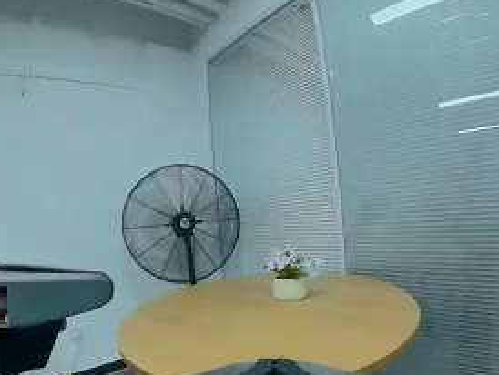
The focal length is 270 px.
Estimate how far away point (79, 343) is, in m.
1.567
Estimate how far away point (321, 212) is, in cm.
145.2
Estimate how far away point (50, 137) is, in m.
1.494
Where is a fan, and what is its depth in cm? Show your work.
Position in the image: (183, 222)
Edge pixels: (130, 249), (231, 198)
Apparent size = √((231 − 130)² + (249 − 198)²) = 113 px
True size ≈ 74.3 cm
Distance from the camera = focal length × true size ÷ apparent size = 270 × 74.3 ÷ 113 = 177.5 cm
